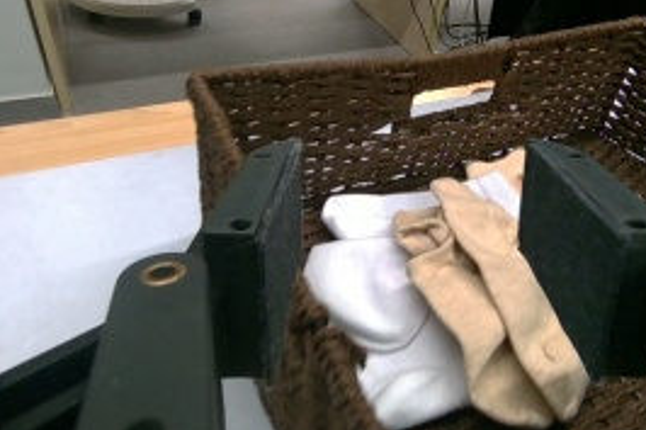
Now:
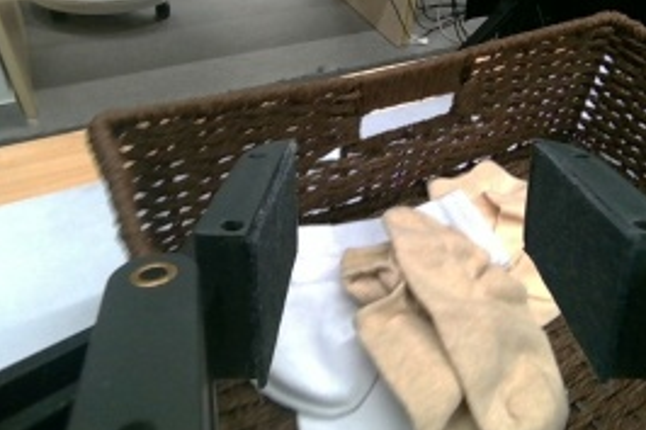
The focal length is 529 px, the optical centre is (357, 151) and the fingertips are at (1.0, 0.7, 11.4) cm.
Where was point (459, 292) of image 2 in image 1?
[501, 251]
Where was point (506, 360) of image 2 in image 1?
[542, 312]
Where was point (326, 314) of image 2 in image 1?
[380, 264]
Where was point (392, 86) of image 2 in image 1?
[442, 69]
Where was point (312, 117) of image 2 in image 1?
[370, 92]
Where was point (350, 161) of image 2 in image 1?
[400, 136]
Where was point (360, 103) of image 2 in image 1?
[414, 82]
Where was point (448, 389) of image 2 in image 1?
[493, 327]
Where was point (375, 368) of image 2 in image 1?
[427, 305]
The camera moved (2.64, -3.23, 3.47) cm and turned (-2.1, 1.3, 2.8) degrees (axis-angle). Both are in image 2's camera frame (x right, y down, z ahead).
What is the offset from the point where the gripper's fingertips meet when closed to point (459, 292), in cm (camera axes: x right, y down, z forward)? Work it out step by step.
Same point in image 1: (501, 251)
Lens distortion: small
With the camera's turn undone = (501, 251) rotated by (2.1, -1.3, -2.8) degrees = (492, 224)
Disparity in y = 224 - 292 = -68 px
Pixels from centre = 224 - 151 = 73 px
Depth = (focal length * move down - pixels from centre * move ahead) / disparity = (529 * (-3.23) - 73 * 3.47) / (-68) = (-1708.67 - 253.31) / (-68) = -1961.98 / (-68) = 28.9 cm
Right of the camera = (x - centre x) * depth / focal length = (459 - 357) * 28.9 / 529 = 5.6 cm
Down from the camera = (y - centre y) * depth / focal length = (292 - 151) * 28.9 / 529 = 7.7 cm
Offset = (right, down, depth) - fingertips = (5.6, 7.7, 28.9) - (1.0, 0.7, 11.4) = (4.6, 7.0, 17.5) cm
Between the fingers? no
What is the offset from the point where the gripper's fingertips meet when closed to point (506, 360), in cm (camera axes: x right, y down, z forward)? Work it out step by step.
Same point in image 1: (542, 312)
Lens distortion: small
With the camera's turn undone = (542, 312) rotated by (2.1, -1.3, -2.8) degrees = (534, 281)
Disparity in y = 281 - 360 = -79 px
Pixels from centre = 281 - 151 = 130 px
Depth = (focal length * move down - pixels from centre * move ahead) / disparity = (529 * (-3.23) - 130 * 3.47) / (-79) = (-1708.67 - 451.1) / (-79) = -2159.77 / (-79) = 27.3 cm
Right of the camera = (x - centre x) * depth / focal length = (506 - 357) * 27.3 / 529 = 7.7 cm
Down from the camera = (y - centre y) * depth / focal length = (360 - 151) * 27.3 / 529 = 10.8 cm
Offset = (right, down, depth) - fingertips = (7.7, 10.8, 27.3) - (1.0, 0.7, 11.4) = (6.7, 10.1, 15.9) cm
Between the fingers? no
